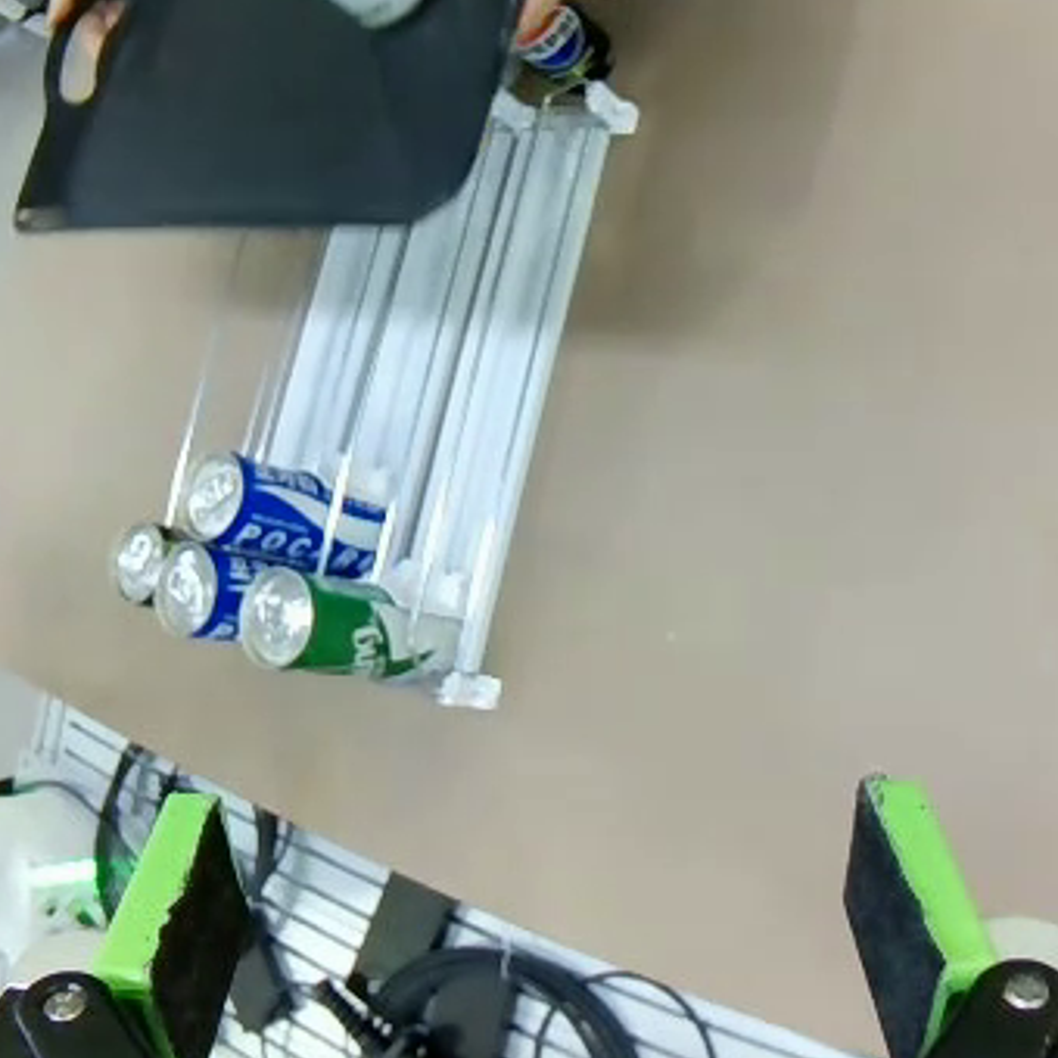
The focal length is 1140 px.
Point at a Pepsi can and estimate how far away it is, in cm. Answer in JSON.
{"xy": [203, 583], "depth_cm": 59.0}
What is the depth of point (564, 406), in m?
0.67
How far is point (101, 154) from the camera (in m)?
0.67
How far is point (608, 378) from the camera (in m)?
0.65
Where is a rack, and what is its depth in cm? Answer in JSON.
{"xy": [402, 387], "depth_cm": 72.7}
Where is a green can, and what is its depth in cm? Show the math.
Pixel: (322, 627)
Endpoints: (340, 673), (356, 584)
Size in pixels = √((356 - 340)² + (673 - 584)²) = 90 px
Actual size ≈ 4.7 cm
Depth = focal length · actual size / size in pixels = 1140 · 4.7 / 90 = 59.5 cm
